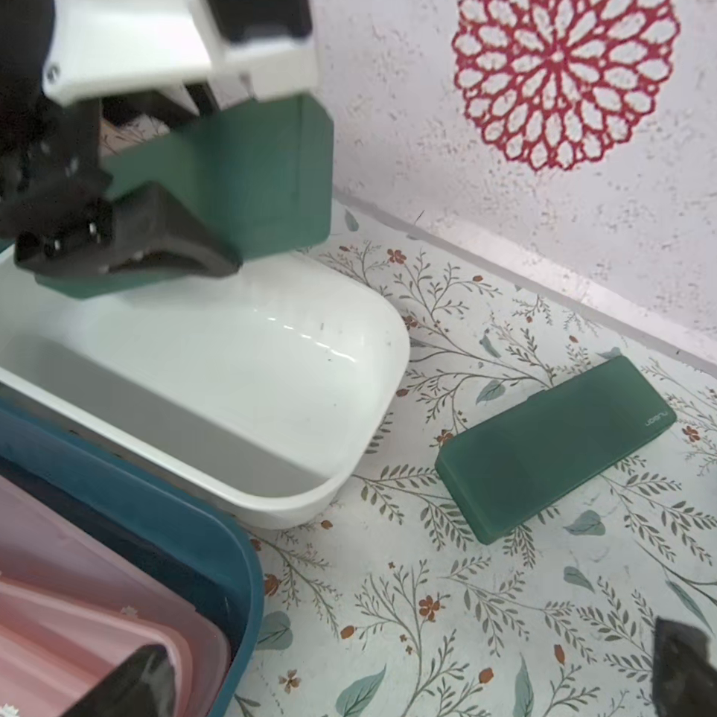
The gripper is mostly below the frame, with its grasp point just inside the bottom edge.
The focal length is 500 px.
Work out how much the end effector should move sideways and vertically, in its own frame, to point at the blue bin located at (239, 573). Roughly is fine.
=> left: 88 mm, down: 98 mm
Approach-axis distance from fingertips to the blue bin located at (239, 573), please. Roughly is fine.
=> around 121 mm
